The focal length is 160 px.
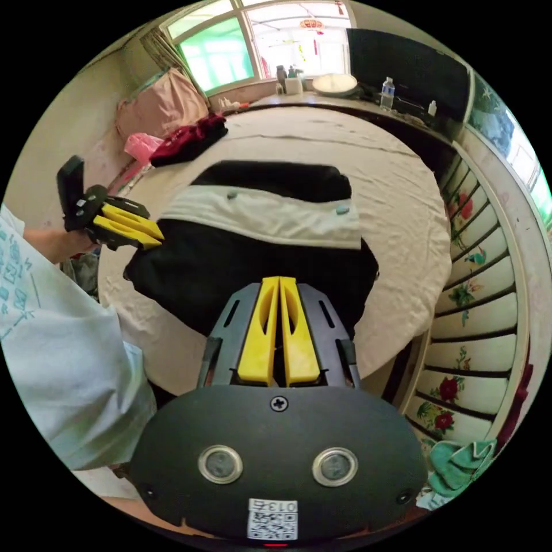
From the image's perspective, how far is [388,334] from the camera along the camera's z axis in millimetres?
193

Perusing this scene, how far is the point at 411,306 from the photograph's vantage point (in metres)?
0.198

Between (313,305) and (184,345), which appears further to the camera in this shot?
(184,345)

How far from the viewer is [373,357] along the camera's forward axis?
0.186 metres

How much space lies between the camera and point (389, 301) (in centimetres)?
20.8

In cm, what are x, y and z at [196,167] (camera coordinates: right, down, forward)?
(-27.4, -38.6, 42.7)

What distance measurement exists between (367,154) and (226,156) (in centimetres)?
43.4

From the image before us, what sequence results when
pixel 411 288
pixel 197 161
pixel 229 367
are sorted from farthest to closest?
pixel 197 161 → pixel 411 288 → pixel 229 367

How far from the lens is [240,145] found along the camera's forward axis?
434mm

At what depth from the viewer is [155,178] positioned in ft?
1.572

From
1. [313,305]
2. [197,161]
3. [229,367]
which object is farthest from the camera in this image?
[197,161]

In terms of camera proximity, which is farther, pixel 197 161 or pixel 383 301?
pixel 197 161

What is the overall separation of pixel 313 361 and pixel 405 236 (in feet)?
1.014

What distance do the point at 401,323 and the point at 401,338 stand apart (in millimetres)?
23

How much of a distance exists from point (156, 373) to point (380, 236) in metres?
0.472

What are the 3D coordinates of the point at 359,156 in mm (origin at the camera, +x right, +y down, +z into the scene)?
(229, -344, 333)

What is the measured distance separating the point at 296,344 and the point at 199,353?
8.30 inches

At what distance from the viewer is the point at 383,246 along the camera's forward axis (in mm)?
238

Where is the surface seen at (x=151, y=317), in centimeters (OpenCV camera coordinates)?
(-24.6, 7.1, 25.3)

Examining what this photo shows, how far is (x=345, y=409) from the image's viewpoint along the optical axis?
0.134ft

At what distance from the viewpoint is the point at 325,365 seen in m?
0.061

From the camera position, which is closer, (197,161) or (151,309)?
(151,309)

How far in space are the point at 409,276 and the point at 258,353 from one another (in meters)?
0.274
